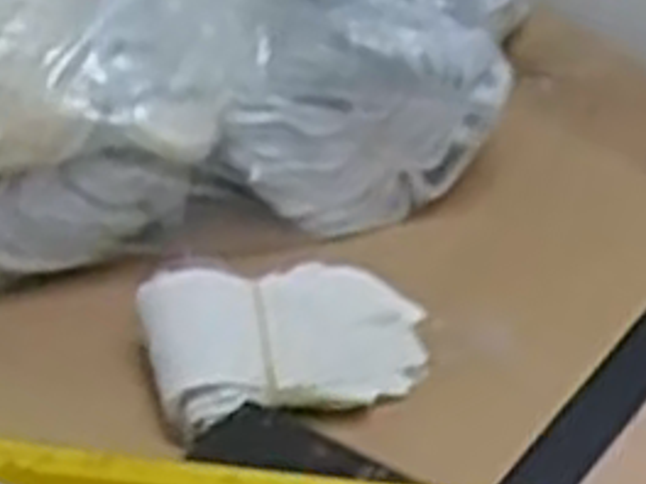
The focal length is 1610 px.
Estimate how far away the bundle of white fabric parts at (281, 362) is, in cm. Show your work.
Endpoints: (149, 366), (425, 312)
Actual size ≈ 10.5 cm
Size in pixels = √((425 − 149)² + (366 − 312)²) = 281 px
Distance from the camera = focal length × actual size ÷ size in pixels = 1610 × 10.5 ÷ 281 = 60.2 cm
